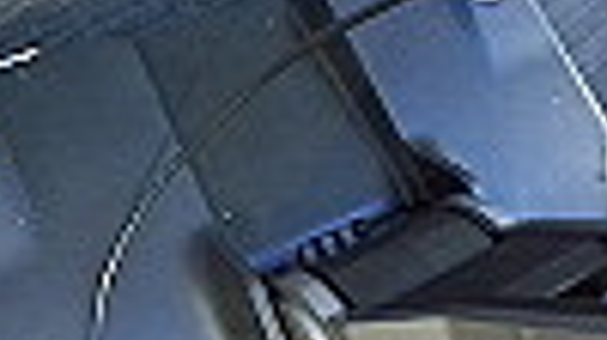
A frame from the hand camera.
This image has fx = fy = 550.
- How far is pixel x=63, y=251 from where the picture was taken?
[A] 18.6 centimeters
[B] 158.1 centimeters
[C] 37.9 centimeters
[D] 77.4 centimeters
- C
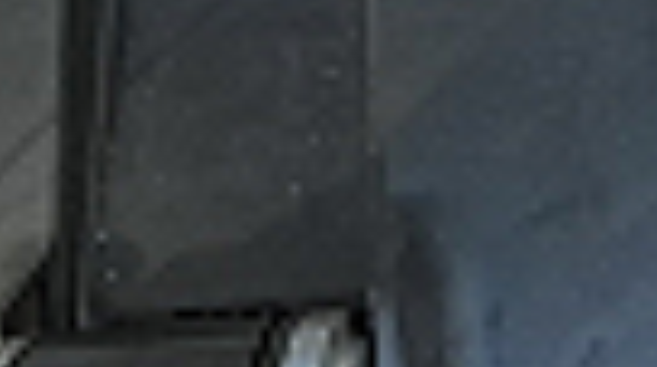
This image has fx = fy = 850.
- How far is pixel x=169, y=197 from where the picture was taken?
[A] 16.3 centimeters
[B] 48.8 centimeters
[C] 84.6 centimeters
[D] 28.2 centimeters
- B
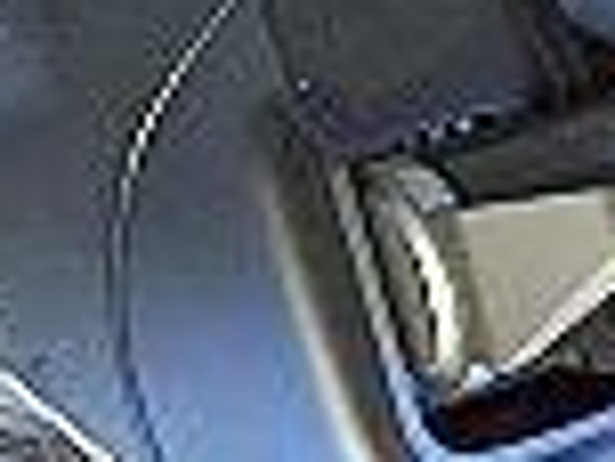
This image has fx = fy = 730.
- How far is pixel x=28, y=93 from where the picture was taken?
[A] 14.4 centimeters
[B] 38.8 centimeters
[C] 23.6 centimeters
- B
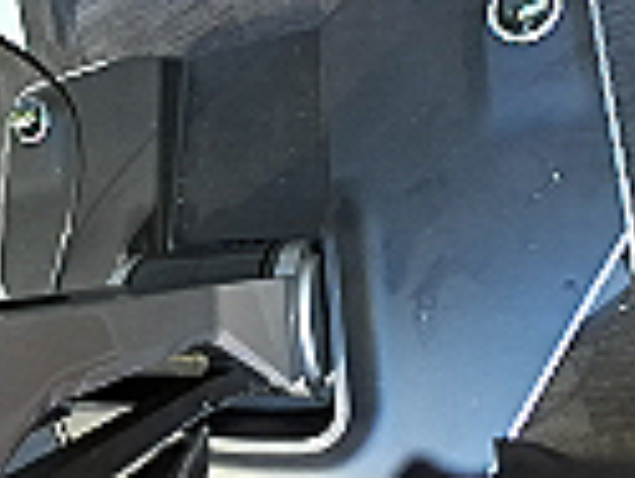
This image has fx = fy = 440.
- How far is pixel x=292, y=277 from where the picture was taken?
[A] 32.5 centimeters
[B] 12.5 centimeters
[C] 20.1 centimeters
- A
